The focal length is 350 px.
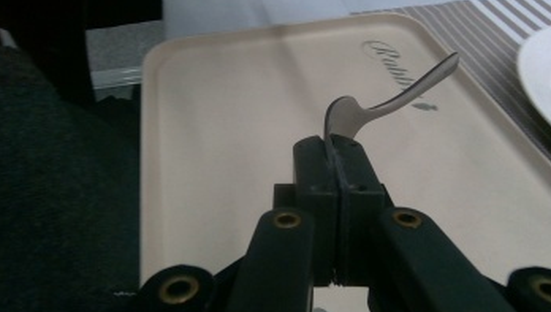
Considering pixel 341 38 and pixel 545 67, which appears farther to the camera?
pixel 341 38

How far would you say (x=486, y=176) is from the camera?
23.0cm

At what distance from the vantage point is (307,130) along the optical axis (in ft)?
0.854

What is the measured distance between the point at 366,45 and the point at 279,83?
10.2 cm

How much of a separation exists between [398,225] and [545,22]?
42.0cm

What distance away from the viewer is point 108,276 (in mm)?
190

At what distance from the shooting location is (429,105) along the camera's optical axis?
0.899 feet

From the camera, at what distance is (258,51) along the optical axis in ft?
1.050

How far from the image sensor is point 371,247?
7.8cm

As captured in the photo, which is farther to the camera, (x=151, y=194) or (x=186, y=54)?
(x=186, y=54)

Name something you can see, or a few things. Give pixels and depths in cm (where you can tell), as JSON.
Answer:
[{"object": "spoon", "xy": [402, 94]}, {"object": "tray", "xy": [230, 98], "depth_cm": 28.2}, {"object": "dark sleeve", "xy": [40, 178], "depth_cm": 20.8}]

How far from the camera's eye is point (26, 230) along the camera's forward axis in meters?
0.194

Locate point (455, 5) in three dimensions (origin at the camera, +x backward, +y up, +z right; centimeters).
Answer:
(-37.2, 17.1, 20.4)

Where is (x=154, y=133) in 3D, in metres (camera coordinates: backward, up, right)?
(-0.256, 0.016, -0.088)

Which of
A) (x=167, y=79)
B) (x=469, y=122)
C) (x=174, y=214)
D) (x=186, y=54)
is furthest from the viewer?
(x=186, y=54)

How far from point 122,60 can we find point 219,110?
141.3 cm

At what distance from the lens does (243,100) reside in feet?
0.918

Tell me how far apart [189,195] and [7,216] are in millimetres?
96
